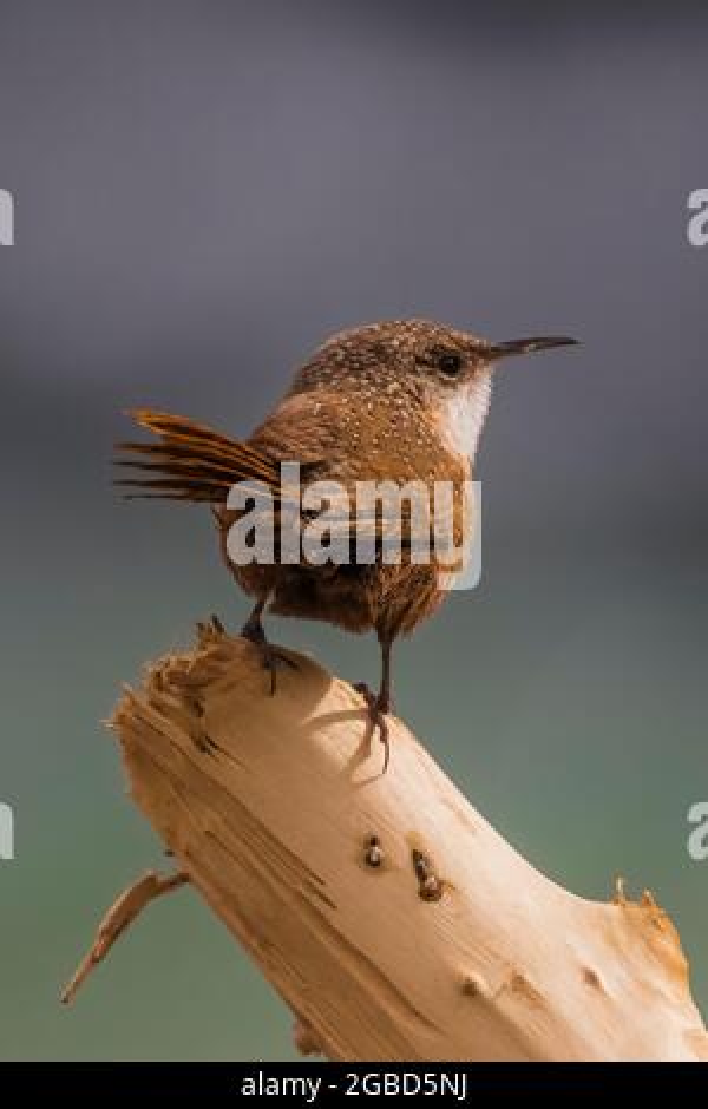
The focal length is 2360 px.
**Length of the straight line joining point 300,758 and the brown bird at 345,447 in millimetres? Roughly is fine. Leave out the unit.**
74

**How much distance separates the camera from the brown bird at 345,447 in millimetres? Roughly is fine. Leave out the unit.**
528

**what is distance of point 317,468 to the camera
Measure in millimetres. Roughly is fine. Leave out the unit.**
516

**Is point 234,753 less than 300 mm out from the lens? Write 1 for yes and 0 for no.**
0

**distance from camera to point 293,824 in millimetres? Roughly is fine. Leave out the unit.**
490

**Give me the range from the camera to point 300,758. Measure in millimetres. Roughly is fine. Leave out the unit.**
500

